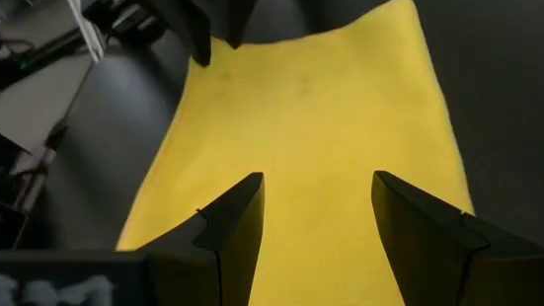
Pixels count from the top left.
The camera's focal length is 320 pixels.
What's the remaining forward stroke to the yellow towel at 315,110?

Around 12.3 cm to go.

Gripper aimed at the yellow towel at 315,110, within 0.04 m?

Yes.

